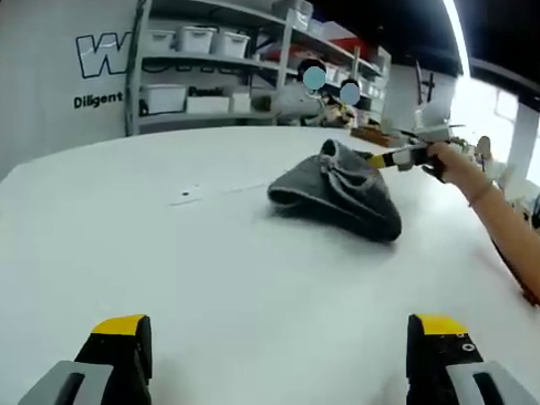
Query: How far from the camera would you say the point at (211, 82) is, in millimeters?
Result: 2480 mm.
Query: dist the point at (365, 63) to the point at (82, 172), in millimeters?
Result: 4222 mm.
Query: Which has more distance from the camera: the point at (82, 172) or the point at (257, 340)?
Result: The point at (82, 172).
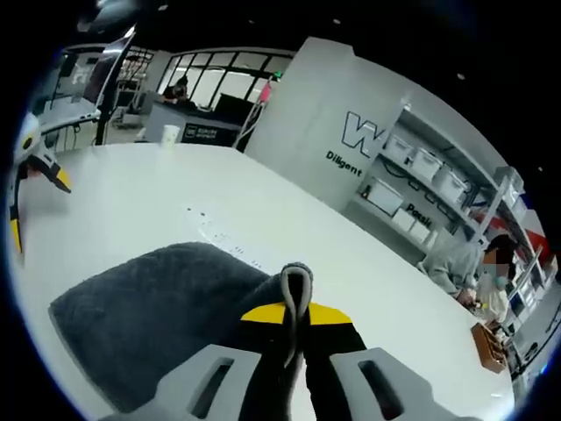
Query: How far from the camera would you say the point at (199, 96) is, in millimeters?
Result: 3492 mm.
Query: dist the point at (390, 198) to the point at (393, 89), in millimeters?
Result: 1564 mm.
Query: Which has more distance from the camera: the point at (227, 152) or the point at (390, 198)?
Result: The point at (390, 198).
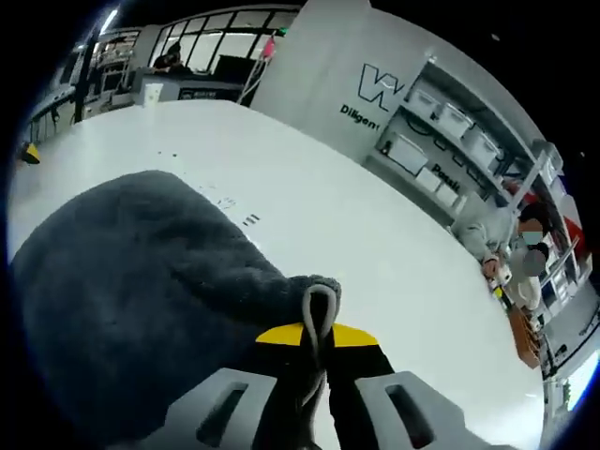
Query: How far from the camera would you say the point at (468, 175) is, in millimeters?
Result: 1773 mm.
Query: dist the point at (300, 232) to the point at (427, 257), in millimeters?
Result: 318 mm.
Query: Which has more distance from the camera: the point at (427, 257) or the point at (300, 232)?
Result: The point at (427, 257).
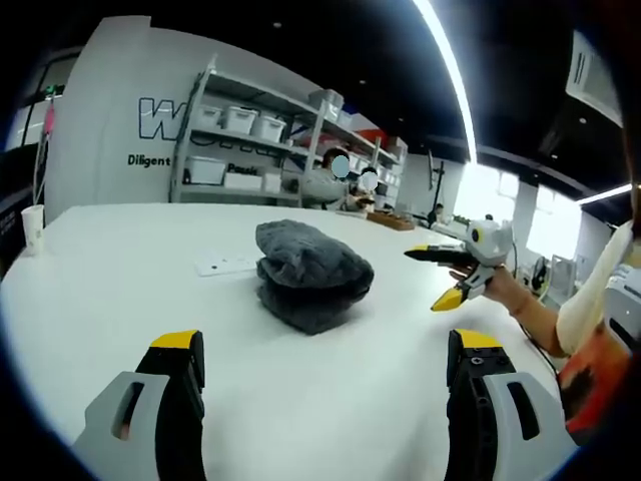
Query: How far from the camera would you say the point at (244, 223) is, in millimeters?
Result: 633 mm.
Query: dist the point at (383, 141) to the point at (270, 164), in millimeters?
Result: 2986 mm.
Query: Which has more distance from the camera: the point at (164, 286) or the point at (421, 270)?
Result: The point at (421, 270).
